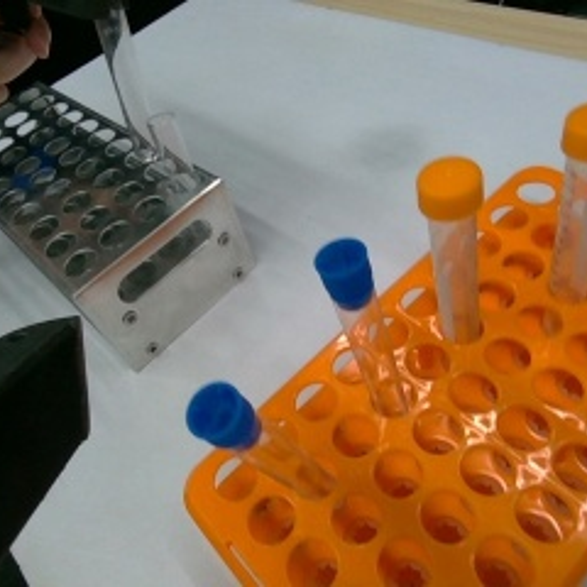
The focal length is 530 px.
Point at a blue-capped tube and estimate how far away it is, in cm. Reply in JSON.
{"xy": [341, 260], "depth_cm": 16.2}
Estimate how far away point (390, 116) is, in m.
0.418
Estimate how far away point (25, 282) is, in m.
0.391
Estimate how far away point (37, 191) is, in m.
0.325
